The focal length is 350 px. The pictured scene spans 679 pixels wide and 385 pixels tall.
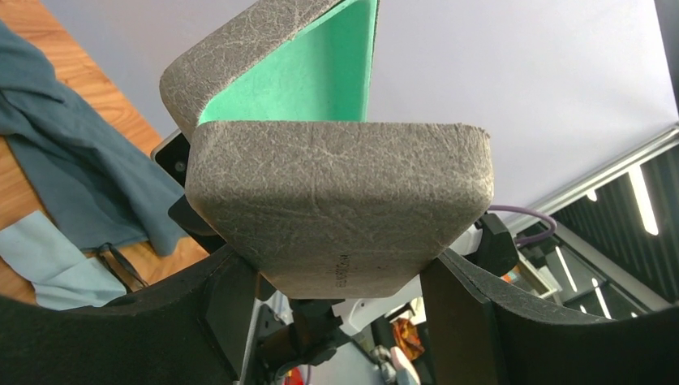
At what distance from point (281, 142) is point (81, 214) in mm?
427

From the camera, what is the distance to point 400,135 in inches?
2.78

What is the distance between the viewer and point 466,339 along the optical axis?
87 millimetres

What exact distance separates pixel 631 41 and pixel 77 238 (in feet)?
3.22

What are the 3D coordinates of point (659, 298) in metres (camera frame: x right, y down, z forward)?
(3.172, 1.047, 3.361)

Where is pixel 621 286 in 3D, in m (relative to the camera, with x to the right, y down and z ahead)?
(2.997, 0.994, 3.609)

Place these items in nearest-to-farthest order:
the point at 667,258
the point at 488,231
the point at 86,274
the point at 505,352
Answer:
the point at 505,352 → the point at 86,274 → the point at 488,231 → the point at 667,258

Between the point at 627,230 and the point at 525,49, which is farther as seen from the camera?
the point at 627,230

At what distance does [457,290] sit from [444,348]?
2.4 centimetres

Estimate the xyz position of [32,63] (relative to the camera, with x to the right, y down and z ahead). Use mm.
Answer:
(-325, -136, 374)

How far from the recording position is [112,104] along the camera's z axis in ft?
1.85

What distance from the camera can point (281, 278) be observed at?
0.14 m

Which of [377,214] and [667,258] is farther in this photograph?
[667,258]

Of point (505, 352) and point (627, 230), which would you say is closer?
point (505, 352)

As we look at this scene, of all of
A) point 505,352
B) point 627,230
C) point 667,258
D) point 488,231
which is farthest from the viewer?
point 627,230

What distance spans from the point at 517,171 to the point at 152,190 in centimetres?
73.3

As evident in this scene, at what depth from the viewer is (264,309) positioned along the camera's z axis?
610 mm

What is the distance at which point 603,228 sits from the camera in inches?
145.23

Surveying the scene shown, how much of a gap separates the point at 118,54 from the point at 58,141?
1.040 ft

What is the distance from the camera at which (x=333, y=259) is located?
11.2 centimetres

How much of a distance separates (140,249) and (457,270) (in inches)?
17.89

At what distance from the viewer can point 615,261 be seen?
3771mm

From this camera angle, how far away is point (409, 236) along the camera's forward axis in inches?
3.51
